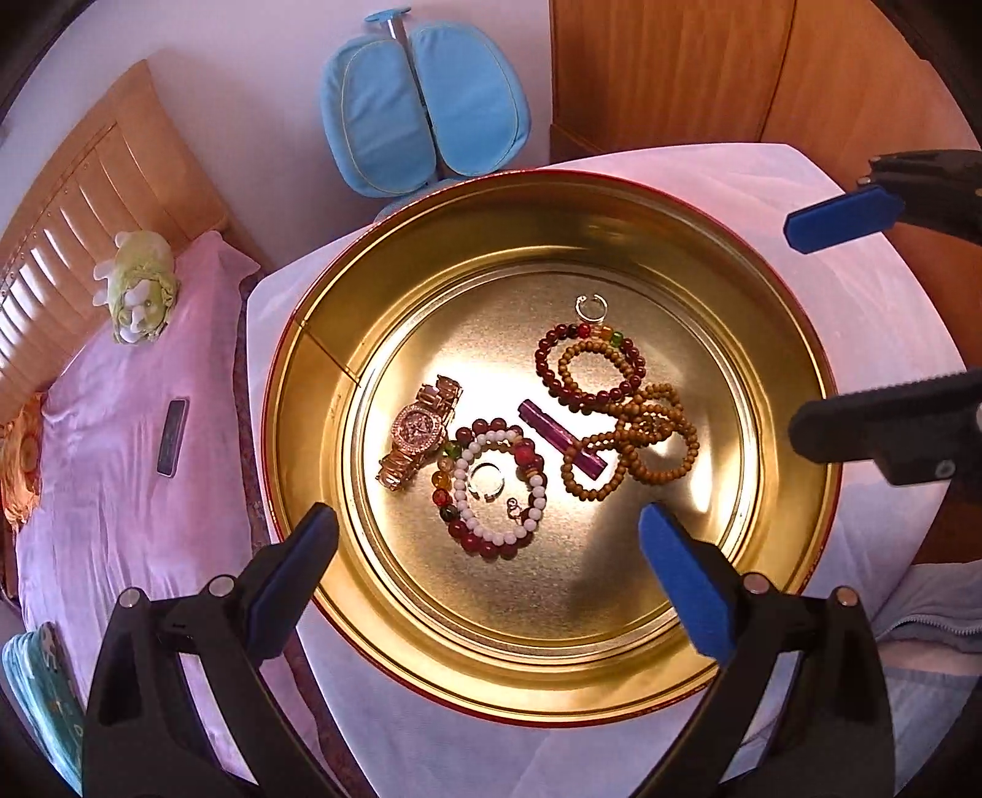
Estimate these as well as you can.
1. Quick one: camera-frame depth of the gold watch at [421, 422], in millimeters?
214mm
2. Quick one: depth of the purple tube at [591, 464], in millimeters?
199mm
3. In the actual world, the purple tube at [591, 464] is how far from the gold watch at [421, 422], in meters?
0.098m
